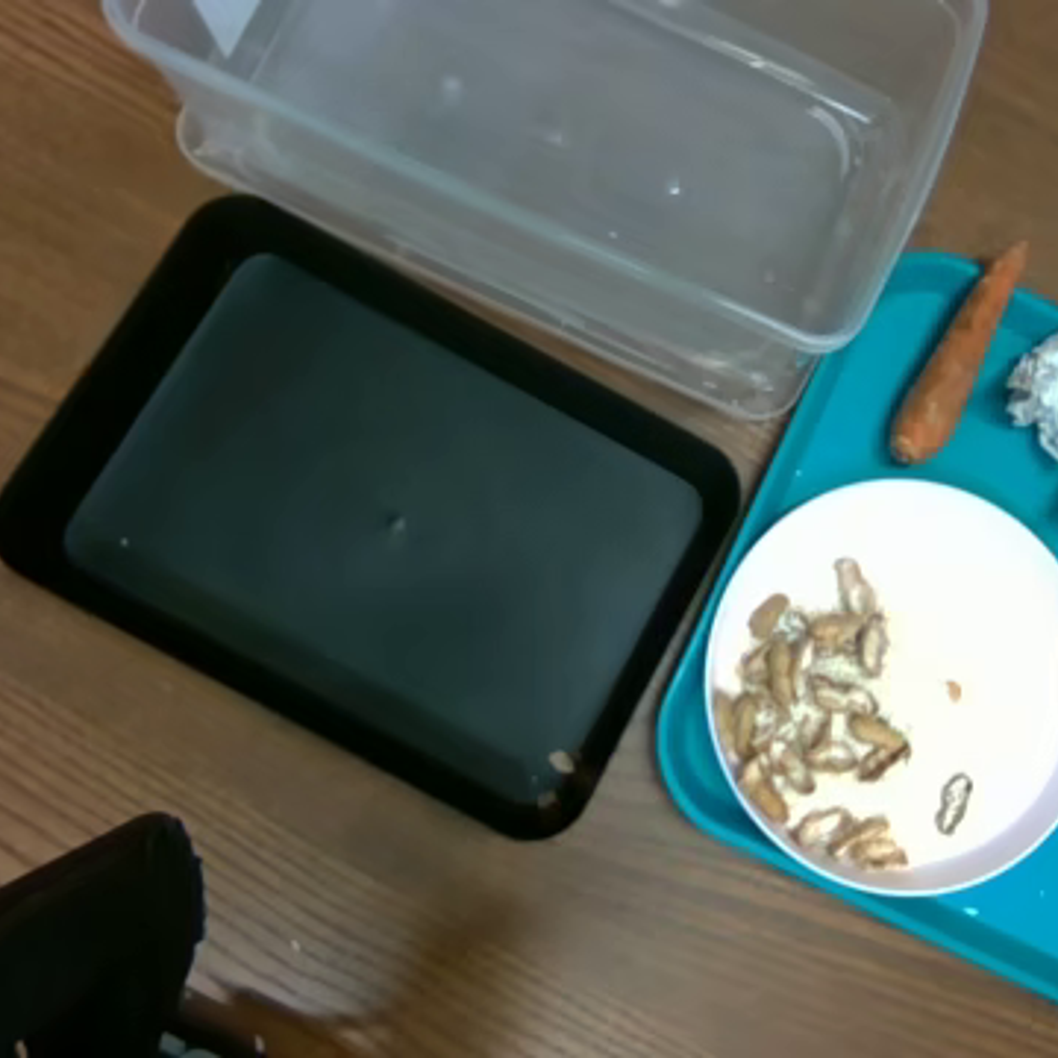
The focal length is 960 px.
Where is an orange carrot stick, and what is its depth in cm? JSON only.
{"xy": [938, 395], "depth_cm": 44.7}
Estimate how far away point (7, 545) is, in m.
0.400
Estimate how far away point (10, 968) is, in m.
0.068
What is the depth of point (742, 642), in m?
0.438
